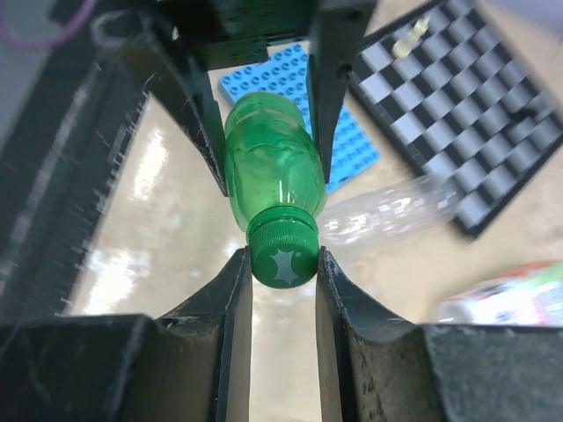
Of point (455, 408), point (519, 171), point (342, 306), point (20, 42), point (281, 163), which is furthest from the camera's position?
point (519, 171)

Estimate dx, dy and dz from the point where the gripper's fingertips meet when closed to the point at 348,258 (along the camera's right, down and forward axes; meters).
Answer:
(0.076, 0.035, 0.277)

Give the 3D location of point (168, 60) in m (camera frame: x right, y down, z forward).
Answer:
(-0.049, -0.064, 0.140)

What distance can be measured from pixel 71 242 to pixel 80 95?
16.4 cm

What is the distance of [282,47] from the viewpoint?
0.46 metres

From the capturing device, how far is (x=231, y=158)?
0.19m

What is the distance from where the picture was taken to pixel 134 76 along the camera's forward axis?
14.4 centimetres

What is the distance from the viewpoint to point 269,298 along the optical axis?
9.2cm

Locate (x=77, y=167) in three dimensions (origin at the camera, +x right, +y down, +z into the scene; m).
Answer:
(-0.222, -0.052, 0.362)

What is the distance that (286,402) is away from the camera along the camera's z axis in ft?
1.20

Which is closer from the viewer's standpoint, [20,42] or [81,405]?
[81,405]

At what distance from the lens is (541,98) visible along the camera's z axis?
56.2 cm

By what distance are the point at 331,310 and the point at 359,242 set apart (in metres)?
0.34

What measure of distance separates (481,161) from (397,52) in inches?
7.80

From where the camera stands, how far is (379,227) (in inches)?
15.34

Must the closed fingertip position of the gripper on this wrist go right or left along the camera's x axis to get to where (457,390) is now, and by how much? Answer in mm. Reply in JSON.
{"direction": "right", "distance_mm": 16}

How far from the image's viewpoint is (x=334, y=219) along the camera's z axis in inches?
15.48

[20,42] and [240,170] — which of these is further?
[20,42]

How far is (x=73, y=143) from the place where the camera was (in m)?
0.36

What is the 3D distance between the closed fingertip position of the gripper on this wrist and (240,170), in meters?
0.05

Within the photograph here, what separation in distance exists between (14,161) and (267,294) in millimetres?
377

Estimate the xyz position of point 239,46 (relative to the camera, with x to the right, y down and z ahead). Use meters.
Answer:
(-0.025, -0.088, 0.179)

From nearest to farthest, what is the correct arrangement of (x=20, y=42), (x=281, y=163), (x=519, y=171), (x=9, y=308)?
(x=281, y=163), (x=9, y=308), (x=20, y=42), (x=519, y=171)

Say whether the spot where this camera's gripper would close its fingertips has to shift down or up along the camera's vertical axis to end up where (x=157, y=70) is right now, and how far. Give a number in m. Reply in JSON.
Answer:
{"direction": "up", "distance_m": 0.079}

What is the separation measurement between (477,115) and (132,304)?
0.53 metres

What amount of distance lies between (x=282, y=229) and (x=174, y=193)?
0.920 feet

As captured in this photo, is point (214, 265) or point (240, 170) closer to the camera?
point (240, 170)
